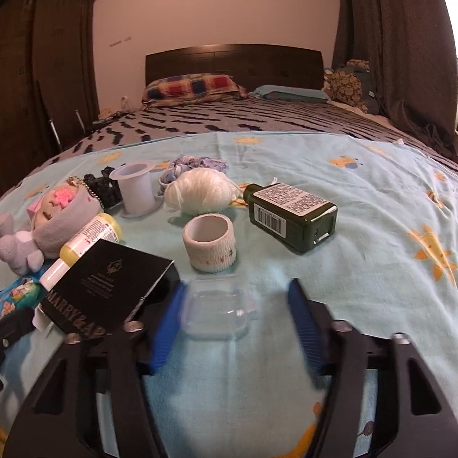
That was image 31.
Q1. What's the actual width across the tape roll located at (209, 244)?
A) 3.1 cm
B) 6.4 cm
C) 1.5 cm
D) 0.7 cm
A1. A)

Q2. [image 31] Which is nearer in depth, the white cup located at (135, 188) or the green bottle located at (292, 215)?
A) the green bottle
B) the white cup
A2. A)

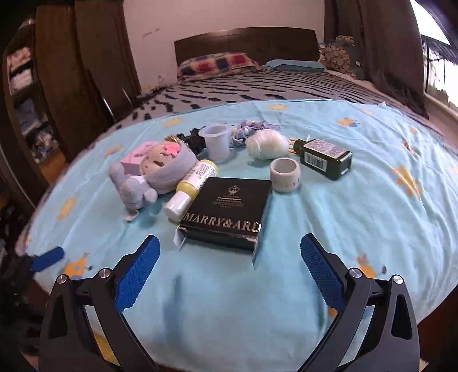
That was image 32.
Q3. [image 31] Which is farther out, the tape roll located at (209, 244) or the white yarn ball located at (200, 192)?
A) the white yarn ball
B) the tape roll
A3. A)

